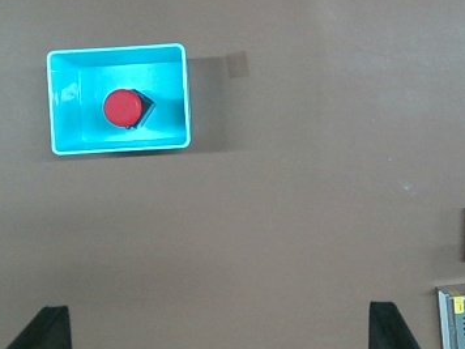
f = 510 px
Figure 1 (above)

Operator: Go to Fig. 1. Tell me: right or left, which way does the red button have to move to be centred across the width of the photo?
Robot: right
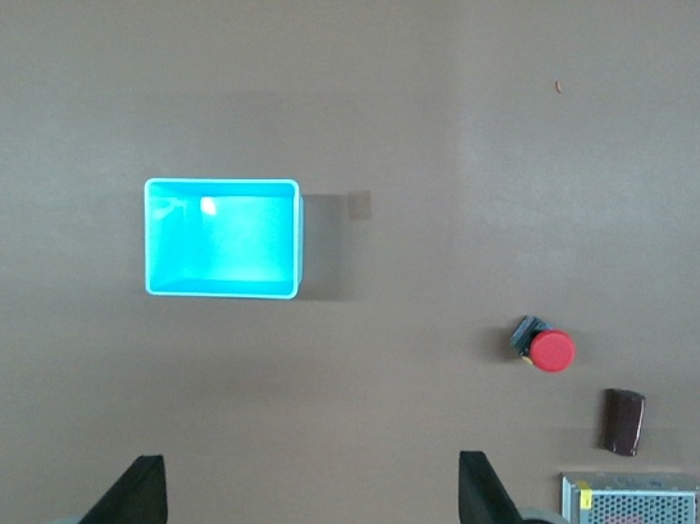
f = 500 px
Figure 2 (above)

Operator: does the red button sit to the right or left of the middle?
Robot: right
